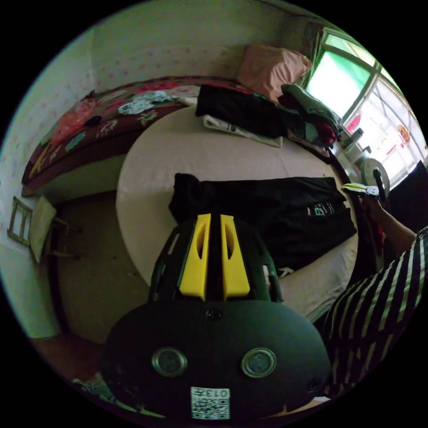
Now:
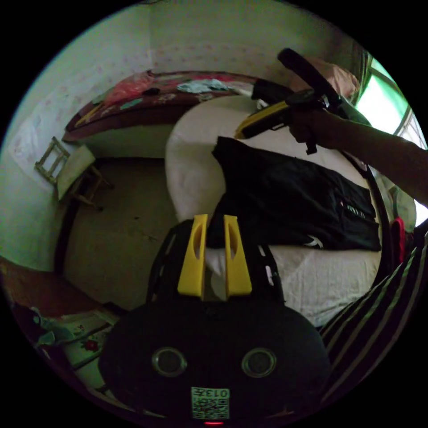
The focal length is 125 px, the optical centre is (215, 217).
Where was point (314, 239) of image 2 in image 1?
[284, 270]
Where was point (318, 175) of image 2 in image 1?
[281, 195]
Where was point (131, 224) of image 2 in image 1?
[112, 265]
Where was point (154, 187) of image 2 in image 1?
hidden
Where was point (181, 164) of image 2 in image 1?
[141, 235]
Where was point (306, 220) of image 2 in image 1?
[274, 256]
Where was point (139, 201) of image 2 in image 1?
[112, 239]
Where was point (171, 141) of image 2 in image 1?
[122, 205]
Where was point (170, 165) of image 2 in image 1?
[130, 239]
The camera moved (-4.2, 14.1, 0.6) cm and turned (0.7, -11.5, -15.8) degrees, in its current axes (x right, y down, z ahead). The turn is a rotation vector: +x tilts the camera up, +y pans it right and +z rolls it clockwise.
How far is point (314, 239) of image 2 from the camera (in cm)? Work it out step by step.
In image 1: (284, 270)
Lens distortion: too large to triangulate
Estimated depth ≈ 23.4 cm
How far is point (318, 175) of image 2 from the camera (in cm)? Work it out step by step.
In image 1: (281, 195)
Lens distortion: too large to triangulate
Estimated depth ≈ 31.3 cm
